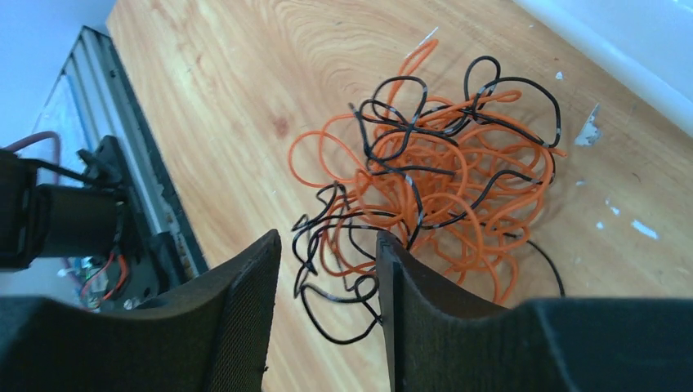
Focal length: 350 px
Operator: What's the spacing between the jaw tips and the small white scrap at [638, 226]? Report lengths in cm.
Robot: 11.8 cm, roughly.
